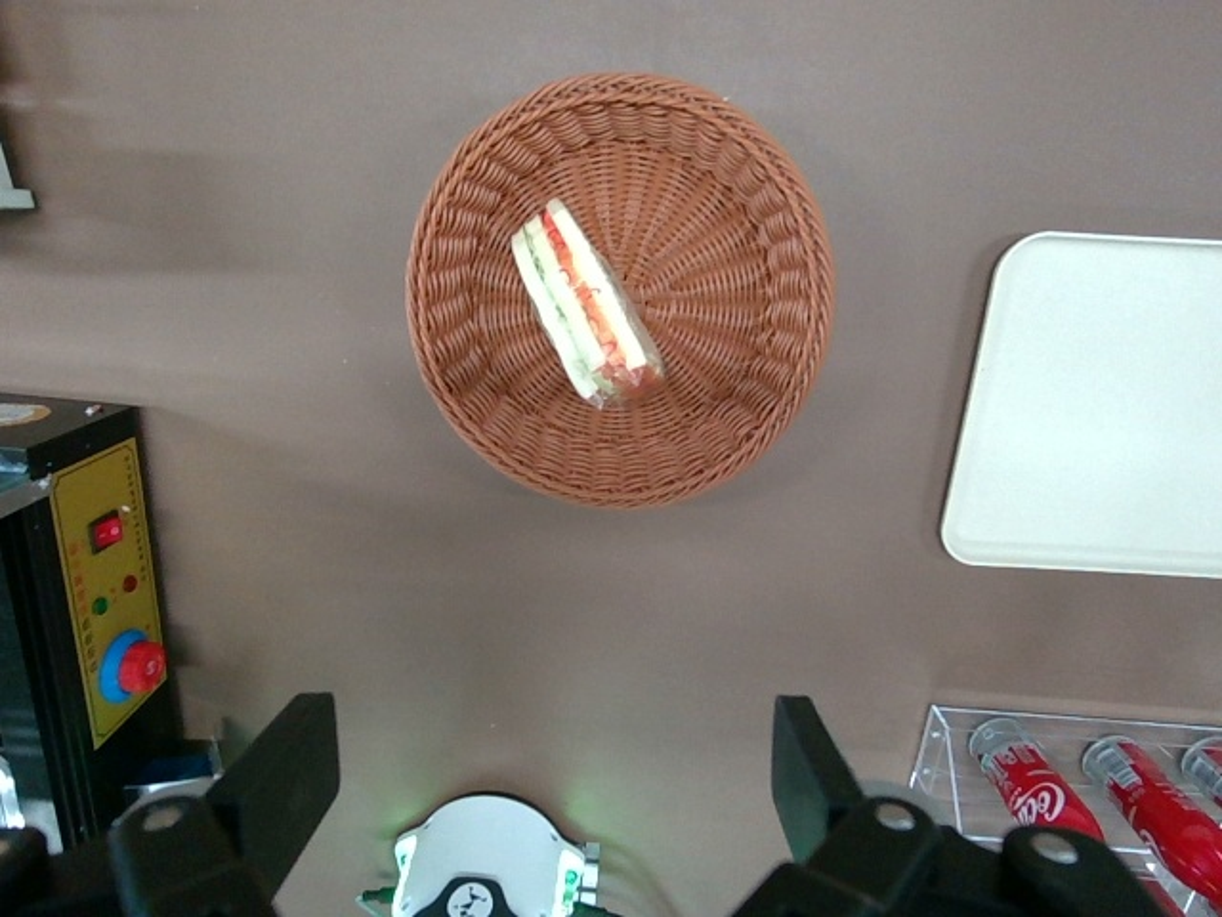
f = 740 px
Before I do anything, I need to know how wide the basket is.

0.290 m

Is the sandwich farther from the camera than the basket, or is it the other way around?

the basket

What distance is the black control box from the camera at?

0.546 m

